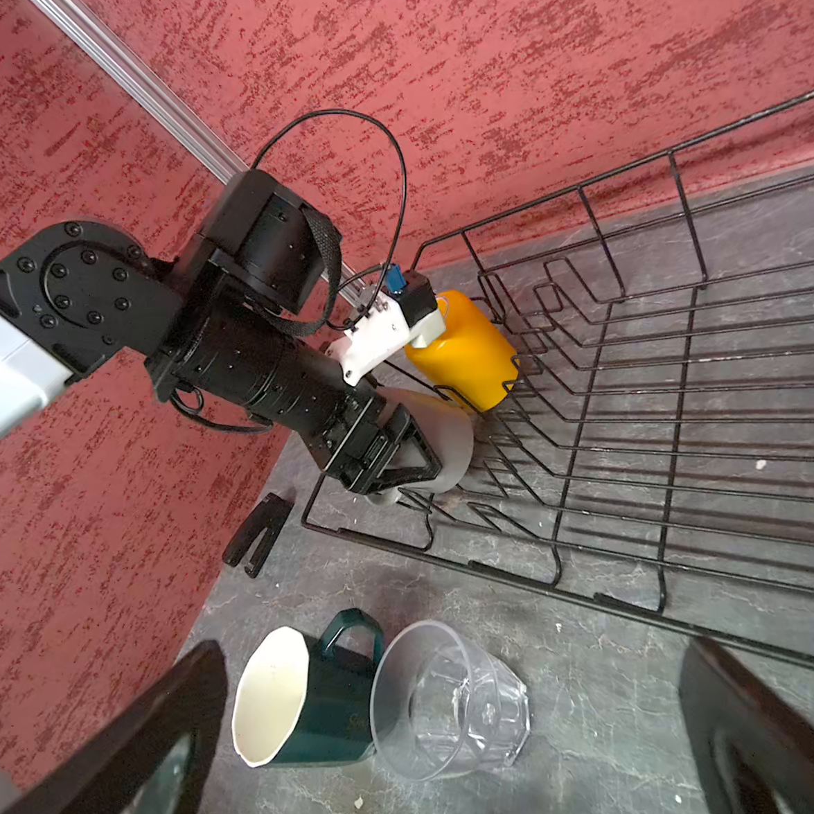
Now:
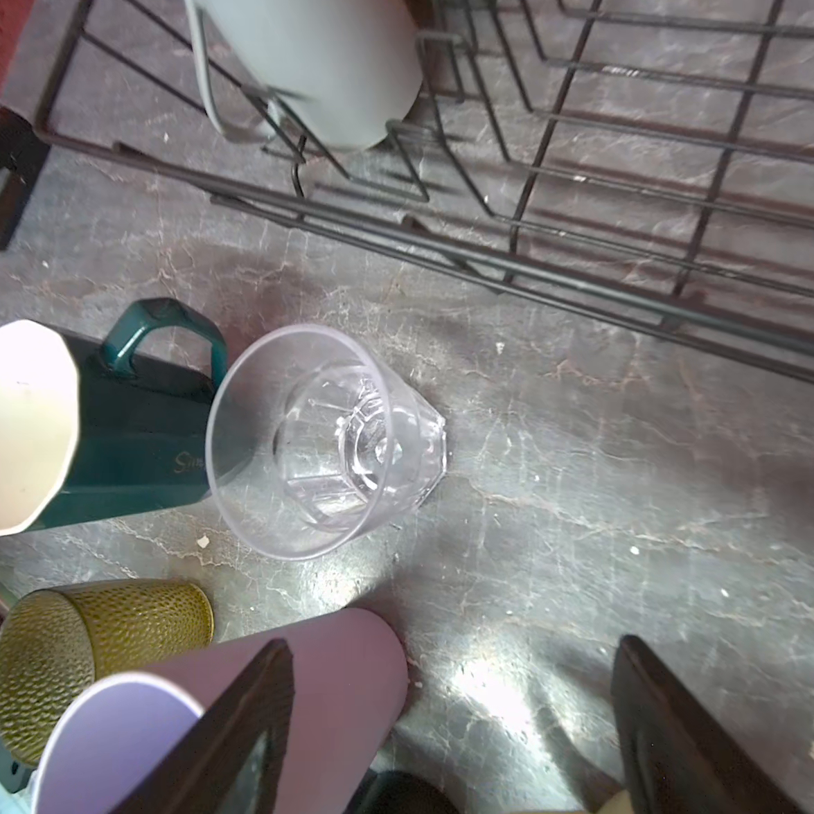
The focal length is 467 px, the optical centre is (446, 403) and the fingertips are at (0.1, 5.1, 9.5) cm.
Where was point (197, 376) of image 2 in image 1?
[364, 659]
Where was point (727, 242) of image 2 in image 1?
[694, 541]
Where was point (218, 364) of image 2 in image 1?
[378, 650]
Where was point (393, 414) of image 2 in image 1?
[490, 684]
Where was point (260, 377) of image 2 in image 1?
[402, 658]
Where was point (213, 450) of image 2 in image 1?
[374, 715]
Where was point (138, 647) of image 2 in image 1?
out of view
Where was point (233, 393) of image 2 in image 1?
[386, 671]
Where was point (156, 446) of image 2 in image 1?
[340, 708]
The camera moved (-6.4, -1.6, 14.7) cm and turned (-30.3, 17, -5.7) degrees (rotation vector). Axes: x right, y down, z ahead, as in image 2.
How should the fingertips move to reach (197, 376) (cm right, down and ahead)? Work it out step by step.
Match in image 1: (364, 659)
Lens distortion: small, but non-square pixels can throw off triangulation
Depth ≈ 25.6 cm
Right of the camera = (x − centre x) × depth ÷ focal length = (197 − 446) × 25.6 ÷ 467 = -13.6 cm
Down from the camera = (y − centre y) × depth ÷ focal length = (376 − 403) × 25.6 ÷ 467 = -1.5 cm
From the fingertips = (right, down, depth) − fingertips = (-13.6, -1.5, 25.6) − (0.1, 5.1, 9.5) = (-13.7, -6.6, 16.1) cm
Between the fingers? no
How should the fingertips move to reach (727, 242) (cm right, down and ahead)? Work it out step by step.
Match in image 1: (694, 541)
Lens distortion: small
Corrected for the turn = (694, 541) rotated by (30.3, -17, 5.7) degrees = (530, 300)
Shift in x = 530 − 727 = -197 px
Pixels from centre = 530 − 446 = 84 px
Depth = (focal length × move right − pixels from centre × move ahead) ÷ shift = (467 × (-6.4) − 84 × 14.7) ÷ (-197) = (-2988.8 − 1234.8) ÷ (-197) = -4223.6 ÷ (-197) = 21.4 cm
Right of the camera ≈ 12.9 cm
Down from the camera ≈ -6.9 cm
From the fingertips = (right, down, depth) − fingertips = (12.9, -6.9, 21.4) − (0.1, 5.1, 9.5) = (12.8, -12.0, 11.9) cm
Between the fingers? no
